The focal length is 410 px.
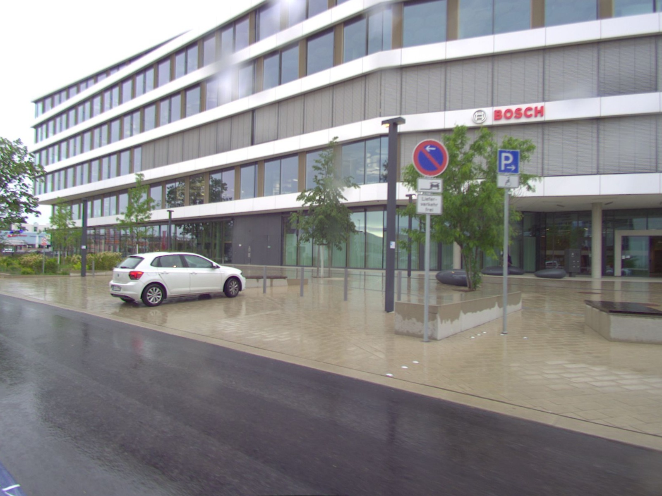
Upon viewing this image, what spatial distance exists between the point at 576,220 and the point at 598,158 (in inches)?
305

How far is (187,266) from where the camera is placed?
37.6 ft

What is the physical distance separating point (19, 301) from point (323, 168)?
14616mm

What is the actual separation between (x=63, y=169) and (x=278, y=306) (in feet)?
201

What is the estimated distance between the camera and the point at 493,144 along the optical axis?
760 cm

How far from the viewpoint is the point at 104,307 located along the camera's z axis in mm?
10858

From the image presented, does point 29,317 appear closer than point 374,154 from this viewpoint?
No

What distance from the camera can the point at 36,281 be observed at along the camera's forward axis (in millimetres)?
22021

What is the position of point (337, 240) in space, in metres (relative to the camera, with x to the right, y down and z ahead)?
(0.32, -0.37, 20.80)

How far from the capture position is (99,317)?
9.13 meters

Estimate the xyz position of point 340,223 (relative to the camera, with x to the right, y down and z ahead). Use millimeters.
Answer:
(480, -1209, 21468)

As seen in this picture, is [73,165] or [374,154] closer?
[374,154]

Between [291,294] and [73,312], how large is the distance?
648 cm

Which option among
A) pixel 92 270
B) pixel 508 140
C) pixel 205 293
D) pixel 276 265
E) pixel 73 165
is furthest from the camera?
pixel 73 165

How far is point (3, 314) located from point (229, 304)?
5522 mm

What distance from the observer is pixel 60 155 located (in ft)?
197

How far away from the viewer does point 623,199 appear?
976 inches

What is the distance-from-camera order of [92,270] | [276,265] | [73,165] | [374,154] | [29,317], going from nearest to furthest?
[374,154] → [29,317] → [92,270] → [276,265] → [73,165]

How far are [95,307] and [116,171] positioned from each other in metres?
44.3

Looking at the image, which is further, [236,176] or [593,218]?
[236,176]

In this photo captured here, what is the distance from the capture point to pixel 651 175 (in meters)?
22.9

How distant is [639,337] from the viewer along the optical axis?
22.6ft

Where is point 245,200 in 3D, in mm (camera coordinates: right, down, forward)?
(-7380, -3988, 35294)
